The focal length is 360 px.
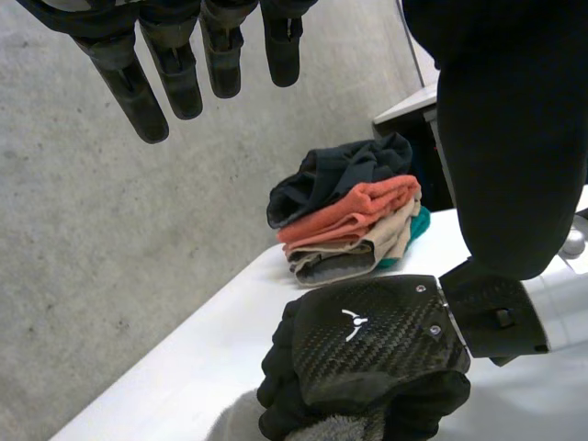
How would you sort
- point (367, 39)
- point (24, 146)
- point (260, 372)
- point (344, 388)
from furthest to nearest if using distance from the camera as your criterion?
point (367, 39) → point (24, 146) → point (260, 372) → point (344, 388)

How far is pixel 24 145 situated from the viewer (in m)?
0.567

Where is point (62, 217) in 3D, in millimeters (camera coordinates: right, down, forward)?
(-385, -11, 594)

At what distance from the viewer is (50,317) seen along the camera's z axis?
0.557 m

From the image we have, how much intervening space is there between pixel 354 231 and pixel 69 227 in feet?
1.541

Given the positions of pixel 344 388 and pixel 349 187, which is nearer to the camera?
pixel 344 388

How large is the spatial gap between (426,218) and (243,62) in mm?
701

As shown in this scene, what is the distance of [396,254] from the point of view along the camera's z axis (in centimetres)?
54.9

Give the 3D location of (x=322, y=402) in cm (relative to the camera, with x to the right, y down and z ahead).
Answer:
(1.5, 9.4, 18.8)

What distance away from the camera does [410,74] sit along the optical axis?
236.4cm

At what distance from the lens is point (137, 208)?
27.65 inches

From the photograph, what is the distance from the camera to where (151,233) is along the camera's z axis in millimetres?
716

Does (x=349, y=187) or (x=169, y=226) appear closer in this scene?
(x=349, y=187)

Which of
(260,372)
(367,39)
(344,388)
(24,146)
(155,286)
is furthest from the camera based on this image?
(367,39)

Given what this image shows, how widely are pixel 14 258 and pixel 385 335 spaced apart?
57.6cm

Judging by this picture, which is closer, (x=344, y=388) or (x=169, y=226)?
(x=344, y=388)

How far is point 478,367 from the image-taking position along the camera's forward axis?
1.095 feet

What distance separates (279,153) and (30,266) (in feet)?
2.321

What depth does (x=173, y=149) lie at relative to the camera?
2.599 ft

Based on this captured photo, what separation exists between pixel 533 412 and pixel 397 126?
167.1 cm

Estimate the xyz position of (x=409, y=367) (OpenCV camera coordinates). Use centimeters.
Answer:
(5.9, 7.4, 18.6)

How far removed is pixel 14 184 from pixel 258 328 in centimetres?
43.8

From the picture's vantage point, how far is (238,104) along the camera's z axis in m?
0.981
